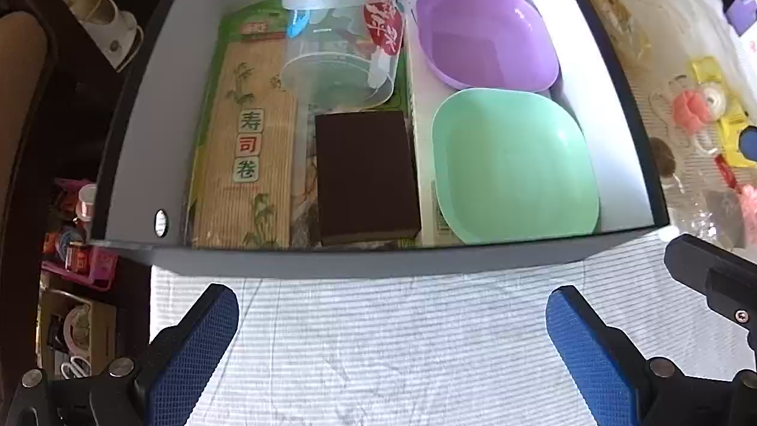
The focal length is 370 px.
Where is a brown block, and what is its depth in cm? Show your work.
Pixel: (364, 179)
Edge pixels: (317, 179), (415, 175)
Span in pixels = √((415 - 317)² + (179 - 175)²) = 98 px
Actual span ≈ 6.9 cm
Depth = focal length · actual span / span in pixels = 370 · 6.9 / 98 = 26.1 cm
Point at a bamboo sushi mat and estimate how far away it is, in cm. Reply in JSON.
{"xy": [248, 154], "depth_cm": 28.2}
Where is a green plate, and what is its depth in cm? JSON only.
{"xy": [510, 165], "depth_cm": 27.4}
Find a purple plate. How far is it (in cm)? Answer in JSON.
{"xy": [483, 33], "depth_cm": 31.2}
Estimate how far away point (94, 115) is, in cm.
68.1
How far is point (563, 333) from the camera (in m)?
0.094
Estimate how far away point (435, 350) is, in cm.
24.8
